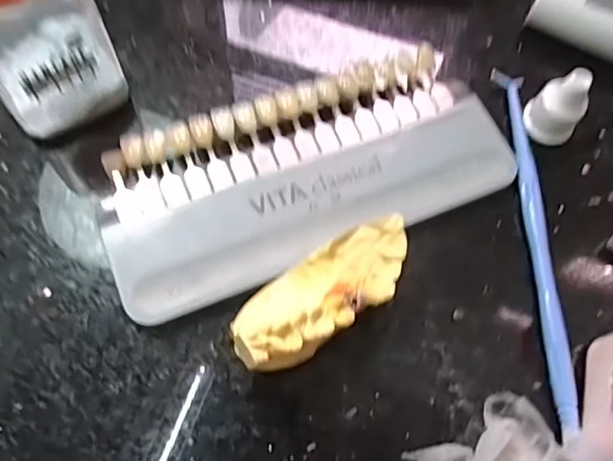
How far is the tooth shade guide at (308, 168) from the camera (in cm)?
19.3
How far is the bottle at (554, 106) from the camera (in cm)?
20.0
